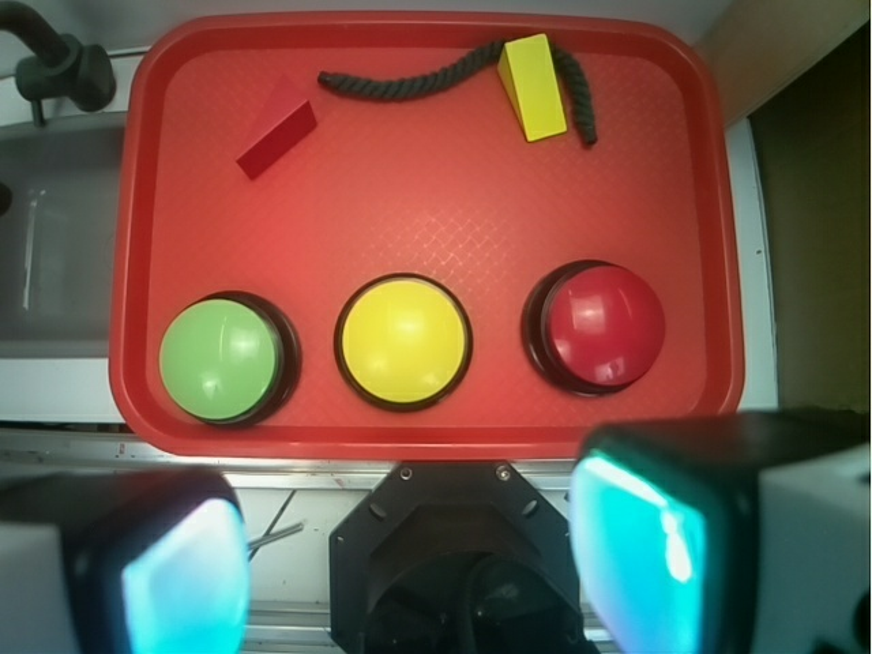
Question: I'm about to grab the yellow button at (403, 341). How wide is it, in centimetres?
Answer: 8.0 cm

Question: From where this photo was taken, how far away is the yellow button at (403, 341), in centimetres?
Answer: 26.2 cm

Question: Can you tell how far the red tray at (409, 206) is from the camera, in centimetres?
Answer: 30.2 cm

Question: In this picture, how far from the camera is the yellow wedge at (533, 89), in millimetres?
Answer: 293 mm

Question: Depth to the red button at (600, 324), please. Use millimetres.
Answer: 268 mm

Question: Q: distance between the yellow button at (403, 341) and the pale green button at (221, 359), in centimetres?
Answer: 10.7 cm

